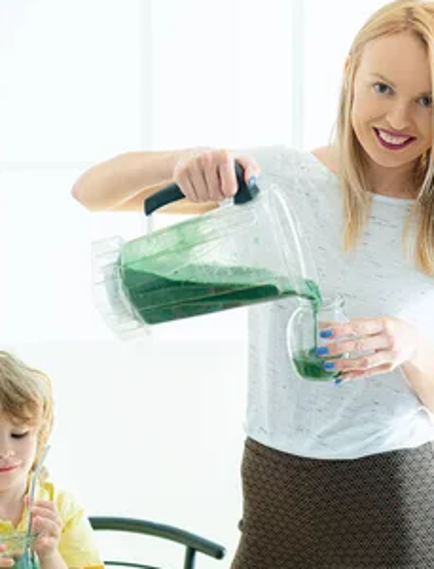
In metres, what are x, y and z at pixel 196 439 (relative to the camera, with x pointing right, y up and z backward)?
(-0.05, -0.40, -3.85)

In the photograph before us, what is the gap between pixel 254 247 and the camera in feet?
5.57

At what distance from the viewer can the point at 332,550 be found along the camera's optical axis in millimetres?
2085

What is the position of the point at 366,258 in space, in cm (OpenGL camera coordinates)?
(21, 4, -205)

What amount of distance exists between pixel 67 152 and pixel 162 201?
7.11 feet

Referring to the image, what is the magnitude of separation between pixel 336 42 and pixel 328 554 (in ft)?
6.66

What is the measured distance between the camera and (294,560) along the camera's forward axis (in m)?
2.10

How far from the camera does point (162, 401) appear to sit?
3842 mm

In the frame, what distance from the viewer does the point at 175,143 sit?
3825mm

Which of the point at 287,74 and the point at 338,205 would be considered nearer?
the point at 338,205

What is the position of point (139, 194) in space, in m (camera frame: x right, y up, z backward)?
(-0.11, 0.12, -2.08)

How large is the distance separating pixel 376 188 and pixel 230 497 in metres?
1.93

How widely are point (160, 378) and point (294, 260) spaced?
2160 mm

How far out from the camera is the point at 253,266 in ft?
5.55

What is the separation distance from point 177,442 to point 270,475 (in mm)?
1767

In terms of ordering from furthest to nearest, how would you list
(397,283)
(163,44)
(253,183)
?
(163,44) → (397,283) → (253,183)

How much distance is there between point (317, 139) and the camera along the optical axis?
3.87 meters

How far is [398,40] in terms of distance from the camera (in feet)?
6.29

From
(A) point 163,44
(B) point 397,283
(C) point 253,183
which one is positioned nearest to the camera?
(C) point 253,183

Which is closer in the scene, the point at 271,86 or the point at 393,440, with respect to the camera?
the point at 393,440

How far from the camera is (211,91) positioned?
12.6 feet

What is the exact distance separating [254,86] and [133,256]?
85.3 inches
